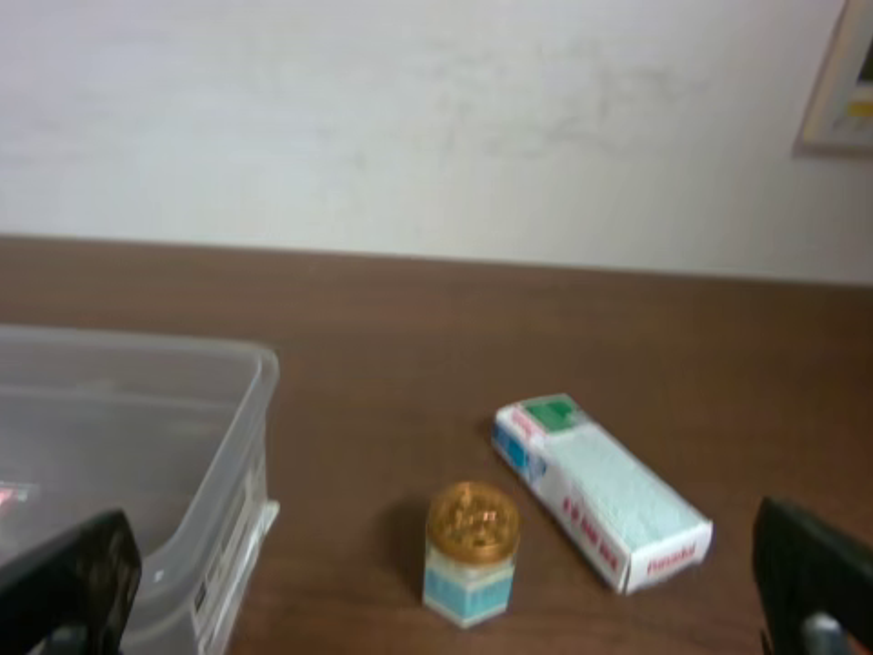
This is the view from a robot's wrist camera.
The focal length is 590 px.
Which way is the small gold-lidded jar from the fingertips, left or right, and how far?
right by 2.1 cm
Along the gripper's pointing direction, how far is the fingertip plane from the small gold-lidded jar?
12.0 cm
